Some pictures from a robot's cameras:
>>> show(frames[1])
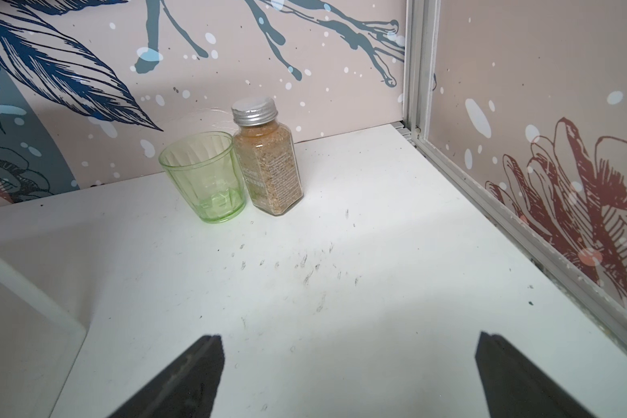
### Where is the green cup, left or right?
left

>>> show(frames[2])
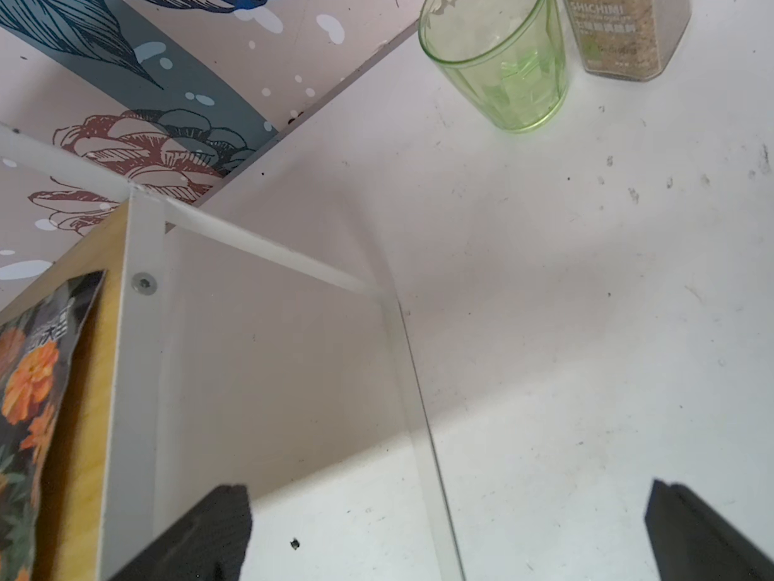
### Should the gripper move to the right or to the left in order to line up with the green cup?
right

